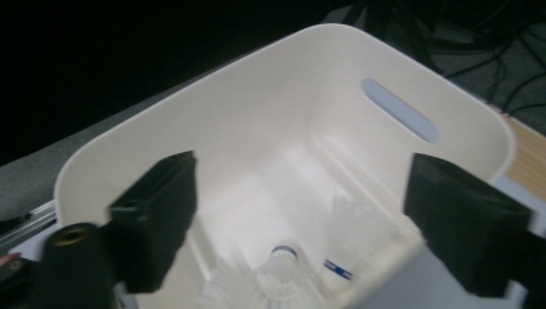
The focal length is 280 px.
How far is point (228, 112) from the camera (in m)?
0.26
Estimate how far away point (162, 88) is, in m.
1.24
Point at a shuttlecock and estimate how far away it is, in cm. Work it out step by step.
Location: (361, 228)
Edge pixels: (345, 289), (366, 205)
Span in the image = sqrt((366 - 345)**2 + (289 - 205)**2) = 87 px
Real span ~ 8.7 cm
Distance from the camera = focal length * real span / span in the image = 280 * 8.7 / 87 = 28.0 cm
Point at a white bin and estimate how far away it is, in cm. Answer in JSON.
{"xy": [280, 120], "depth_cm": 31.0}
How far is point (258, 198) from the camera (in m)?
0.32
